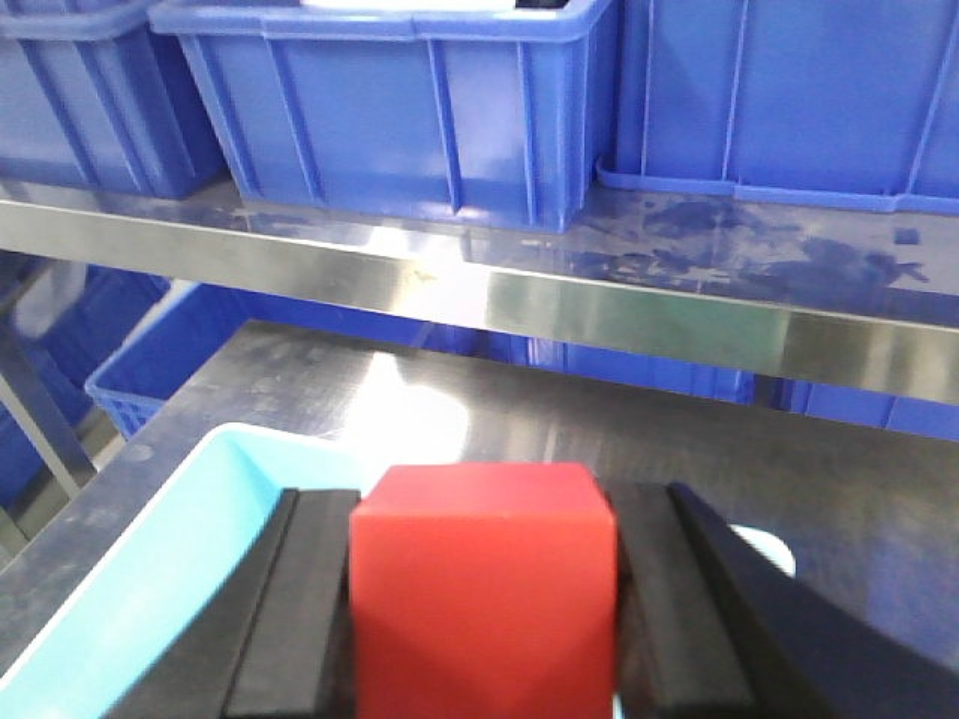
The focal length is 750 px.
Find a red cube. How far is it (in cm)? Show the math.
Pixel: (484, 562)
Edges: (351, 591), (615, 591)
Size in pixels = 615 - 351 = 264 px
Physical size ~ 3.3 cm
Depth = focal length * physical size / size in pixels = 750 * 3.3 / 264 = 9.4 cm
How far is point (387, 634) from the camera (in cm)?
9.3
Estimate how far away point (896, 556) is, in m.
0.436
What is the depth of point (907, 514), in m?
0.456
